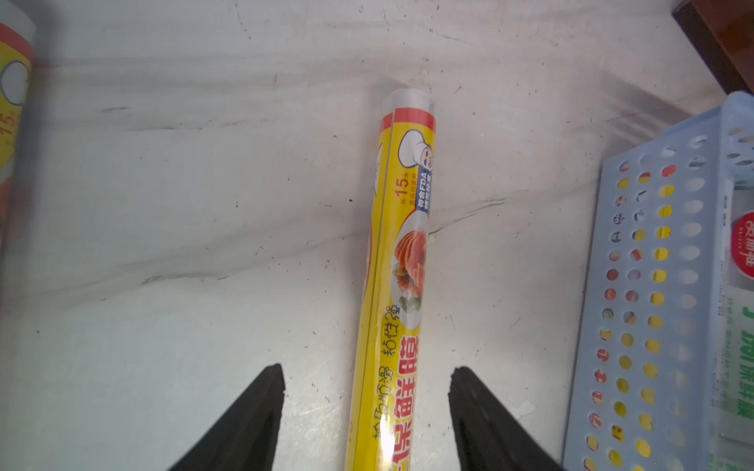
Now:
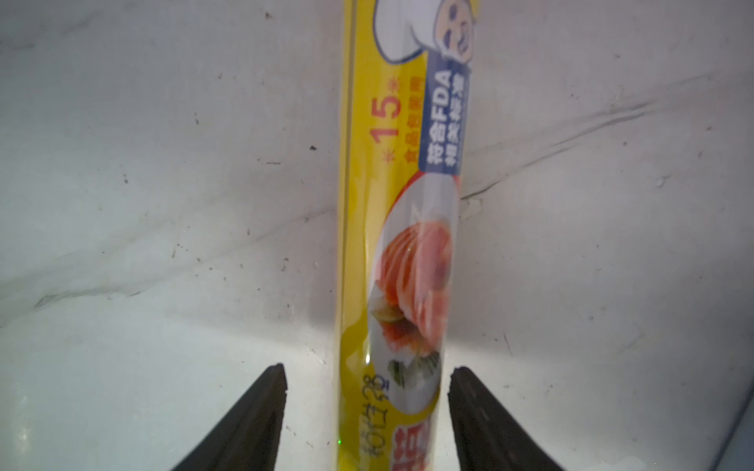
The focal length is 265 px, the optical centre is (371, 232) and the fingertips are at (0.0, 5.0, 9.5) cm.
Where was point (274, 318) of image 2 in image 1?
[315, 299]
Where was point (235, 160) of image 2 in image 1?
[306, 201]
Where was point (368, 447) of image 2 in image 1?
[386, 350]
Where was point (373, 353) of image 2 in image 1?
[392, 293]
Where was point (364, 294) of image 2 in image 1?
[388, 264]
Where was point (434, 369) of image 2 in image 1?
[419, 307]
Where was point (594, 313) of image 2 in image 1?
[495, 303]
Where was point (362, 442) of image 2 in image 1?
[383, 348]
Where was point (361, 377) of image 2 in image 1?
[385, 307]
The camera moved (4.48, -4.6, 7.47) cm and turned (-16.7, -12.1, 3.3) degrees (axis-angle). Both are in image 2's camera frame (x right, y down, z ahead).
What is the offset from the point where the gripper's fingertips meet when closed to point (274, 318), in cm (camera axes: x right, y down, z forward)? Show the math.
Match in image 1: (315, 299)
Lens distortion: small
Corrected for the turn = (315, 299) rotated by (16.7, 12.1, -3.3) degrees = (374, 221)
Disparity in x = 374 - 274 = 100 px
Pixels from centre = 374 - 371 = 3 px
Depth = (focal length × move right - pixels from centre × move ahead) / disparity = (265 × 4.48 - 3 × 7.47) / 100 = (1187.2 - 22.41) / 100 = 1164.79 / 100 = 11.6 cm
Right of the camera ≈ -4.3 cm
Down from the camera ≈ 3.6 cm
From the fingertips = (right, down, depth) - fingertips = (-4.3, 3.6, 11.6) - (0.0, 5.0, 9.5) = (-4.3, -1.4, 2.1) cm
Between the fingers? no
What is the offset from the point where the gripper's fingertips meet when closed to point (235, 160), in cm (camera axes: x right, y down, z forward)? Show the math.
Match in image 1: (306, 201)
Lens distortion: small
Corrected for the turn = (306, 201) rotated by (16.7, 12.1, -3.3) degrees = (357, 122)
Disparity in x = 357 - 235 = 122 px
Pixels from centre = 357 - 371 = -14 px
Depth = (focal length × move right - pixels from centre × move ahead) / disparity = (265 × 4.48 - (-14) × 7.47) / 122 = (1187.2 - (-104.58)) / 122 = 1291.78 / 122 = 10.6 cm
Right of the camera ≈ -5.4 cm
Down from the camera ≈ -2.7 cm
From the fingertips = (right, down, depth) - fingertips = (-5.4, -2.7, 10.6) - (0.0, 5.0, 9.5) = (-5.4, -7.7, 1.1) cm
Between the fingers? no
